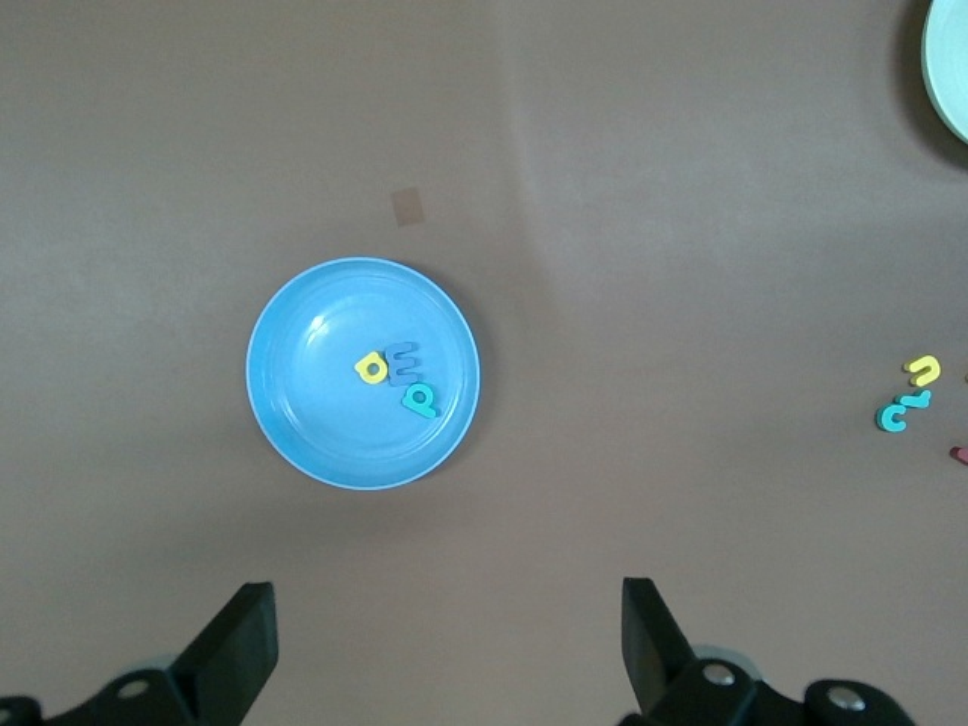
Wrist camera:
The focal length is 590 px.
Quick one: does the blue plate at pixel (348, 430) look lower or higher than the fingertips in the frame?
higher
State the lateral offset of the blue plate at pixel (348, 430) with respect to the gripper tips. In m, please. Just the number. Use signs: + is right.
-0.115
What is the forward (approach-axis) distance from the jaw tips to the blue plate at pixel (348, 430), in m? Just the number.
0.355
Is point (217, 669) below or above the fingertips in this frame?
below
